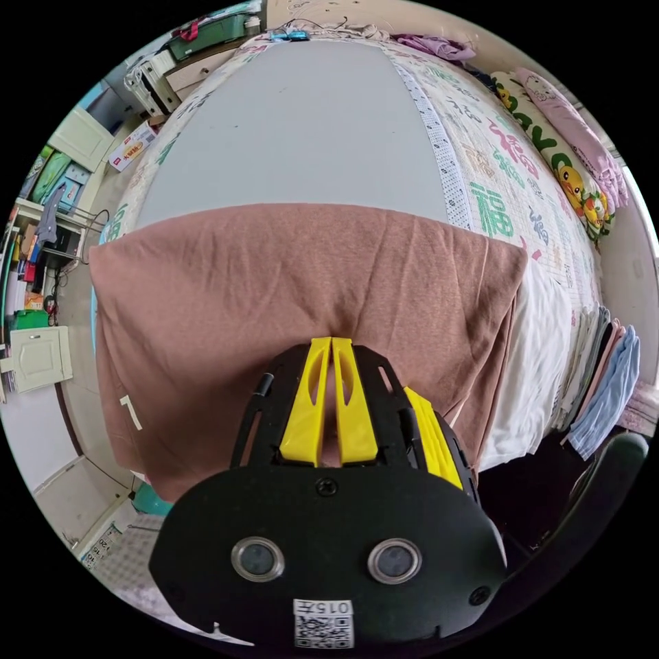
> From the camera, how far is point x=215, y=224? Roughly is fine. Tell me briefly.
Close to 13cm.
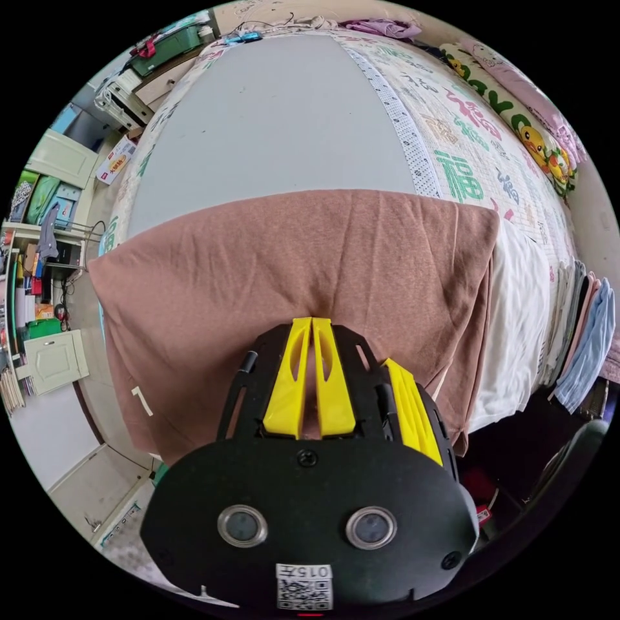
> From the camera, how far is point x=408, y=237? Roughly is fine. Tell me briefly.
Close to 14cm.
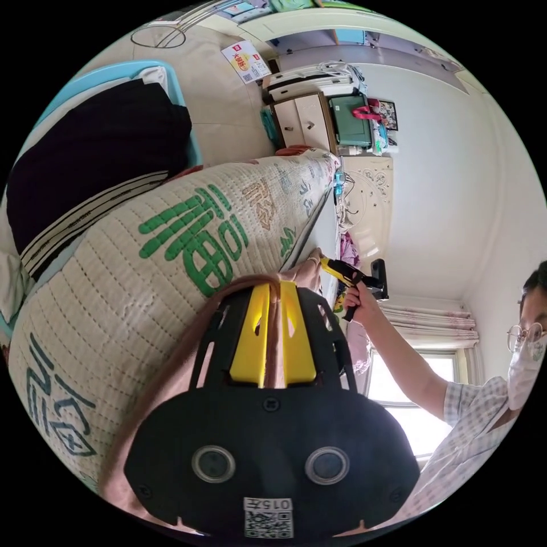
> From the camera, how far is point x=233, y=372? Roughly is fine. Tell me briefly.
Close to 6cm.
